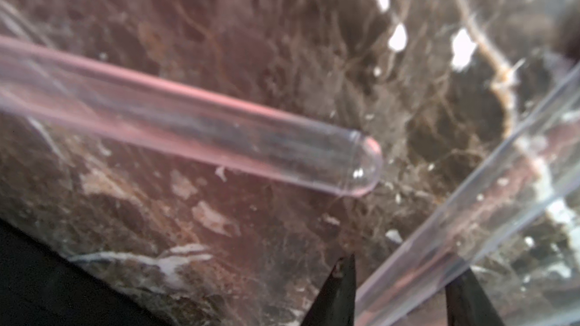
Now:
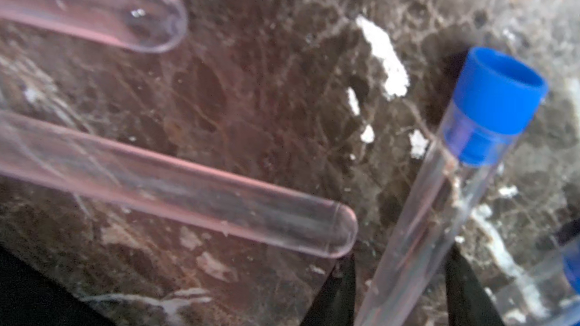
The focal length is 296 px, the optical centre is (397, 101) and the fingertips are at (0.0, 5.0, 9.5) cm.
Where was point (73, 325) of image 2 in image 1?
[65, 290]
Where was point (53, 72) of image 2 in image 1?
out of view
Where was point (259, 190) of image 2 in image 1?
[262, 119]
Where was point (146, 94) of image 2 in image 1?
out of view
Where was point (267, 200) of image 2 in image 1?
[272, 130]
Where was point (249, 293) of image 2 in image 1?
[254, 249]
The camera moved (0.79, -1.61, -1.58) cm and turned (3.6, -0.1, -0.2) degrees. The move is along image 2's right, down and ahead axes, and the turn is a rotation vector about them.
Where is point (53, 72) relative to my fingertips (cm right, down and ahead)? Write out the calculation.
Match in image 1: out of view, so can't triangulate
Depth by eye ≈ 7.8 cm
Right of the camera = (x - centre x) × depth / focal length = (53 - 397) × 7.8 / 296 = -9.1 cm
Down from the camera = (y - centre y) × depth / focal length = (72 - 101) × 7.8 / 296 = -0.8 cm
Offset = (right, down, depth) - fingertips = (-9.1, -0.8, 7.8) - (0.0, 5.0, 9.5) = (-9.1, -5.8, -1.7) cm
Between the fingers? no
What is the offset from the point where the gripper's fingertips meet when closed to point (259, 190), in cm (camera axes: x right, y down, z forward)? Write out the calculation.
Match in image 1: (262, 119)
Lens distortion: small
Corrected for the turn = (262, 119) rotated by (-3.6, 0.1, 0.2) degrees = (262, 137)
Shift in y = 137 - 190 = -53 px
Pixels from centre = 137 - 101 = 36 px
Depth = (focal length × move down - pixels from centre × move ahead) / shift = (296 × (-1.61) - 36 × (-1.58)) / (-53) = (-476.56 - (-56.88)) / (-53) = -419.68 / (-53) = 7.9 cm
Right of the camera = (x - centre x) × depth / focal length = (259 - 397) × 7.9 / 296 = -3.7 cm
Down from the camera = (y - centre y) × depth / focal length = (190 - 101) × 7.9 / 296 = 2.4 cm
Offset = (right, down, depth) - fingertips = (-3.7, 2.4, 7.9) - (0.0, 5.0, 9.5) = (-3.7, -2.6, -1.6) cm
Between the fingers? no
